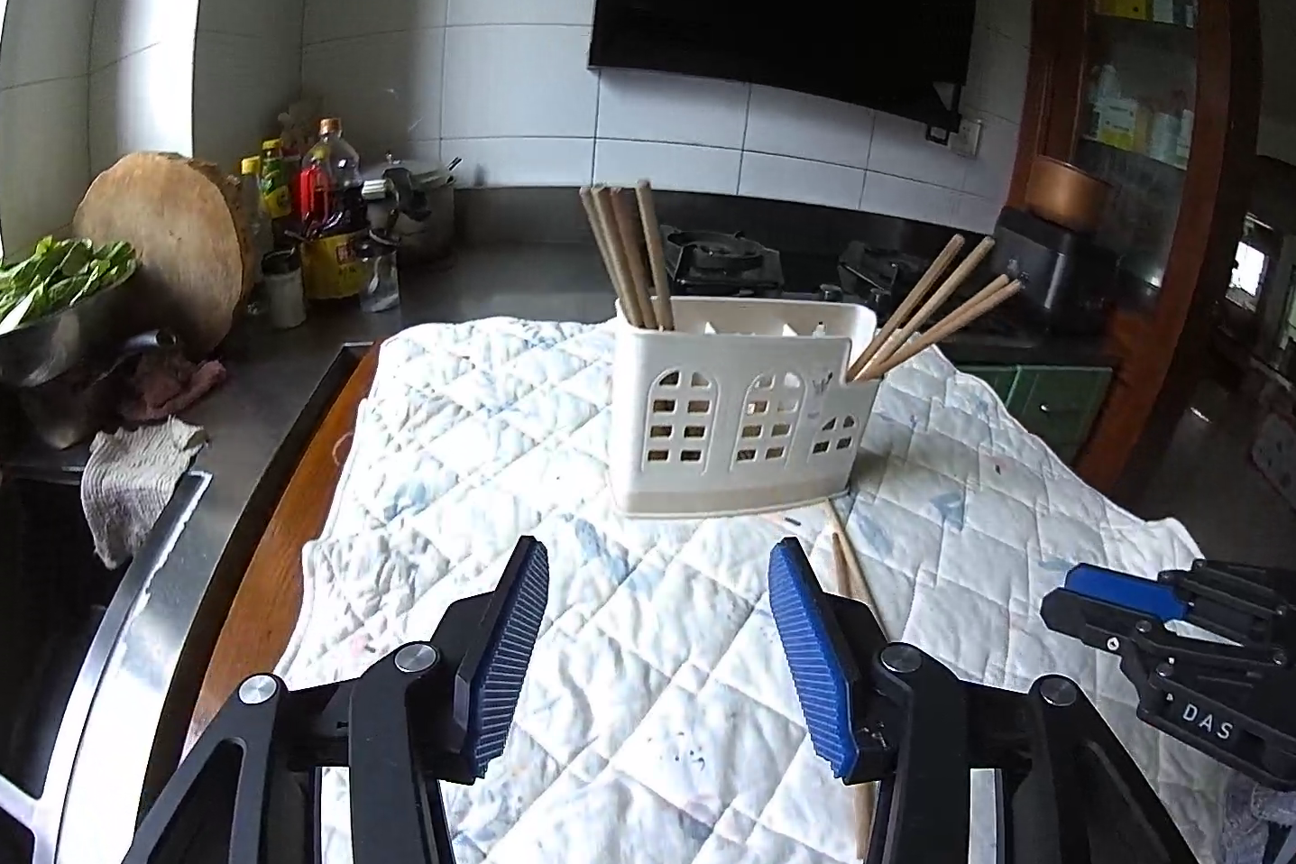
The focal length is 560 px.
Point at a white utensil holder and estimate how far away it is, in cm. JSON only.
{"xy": [735, 410], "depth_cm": 35.9}
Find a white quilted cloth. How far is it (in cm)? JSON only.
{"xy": [660, 830], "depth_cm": 20.1}
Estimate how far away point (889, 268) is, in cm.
103.3
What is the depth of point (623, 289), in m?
0.301
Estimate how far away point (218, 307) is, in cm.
52.3
